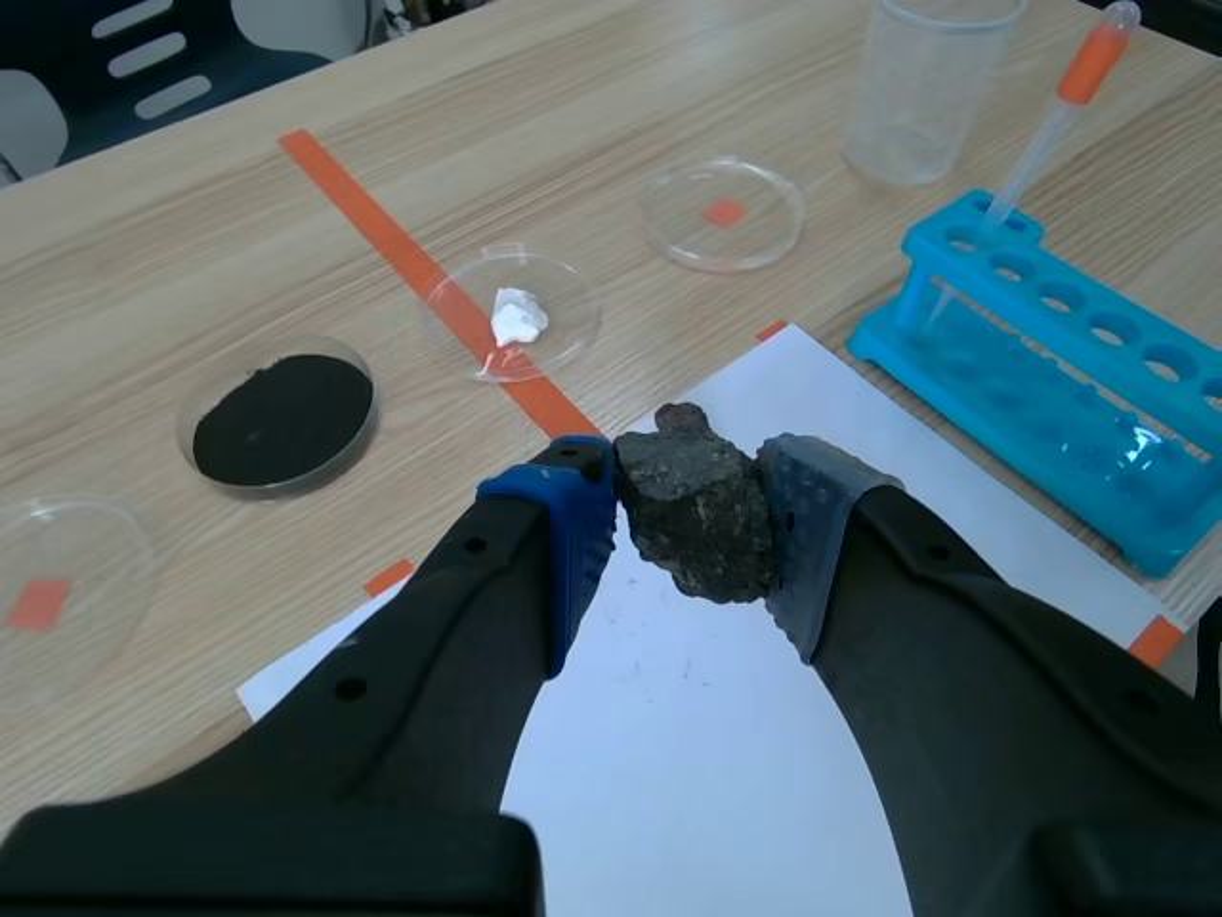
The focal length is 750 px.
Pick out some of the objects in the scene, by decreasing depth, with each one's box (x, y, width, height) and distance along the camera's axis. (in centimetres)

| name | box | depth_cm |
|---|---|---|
| dark blue chair | [0, 0, 328, 162] | 88.0 |
| petri dish | [642, 157, 164, 114] | 42.8 |
| petri dish | [420, 245, 181, 139] | 38.4 |
| clear plastic cup | [844, 0, 183, 185] | 37.9 |
| white crumpled piece | [491, 288, 59, 60] | 36.5 |
| orange tape strip | [281, 130, 319, 307] | 35.4 |
| black powder | [193, 355, 181, 132] | 34.7 |
| petri dish | [178, 336, 200, 165] | 34.6 |
| blue test tube rack | [848, 191, 374, 386] | 32.8 |
| petri dish | [0, 497, 157, 212] | 30.5 |
| orange tape strip | [365, 560, 49, 38] | 30.5 |
| orange tape strip | [8, 579, 61, 53] | 29.9 |
| orange tape strip | [1130, 615, 54, 54] | 28.3 |
| white paper sheet | [241, 329, 920, 588] | 26.2 |
| pipette with orange bulb | [981, 0, 159, 237] | 23.6 |

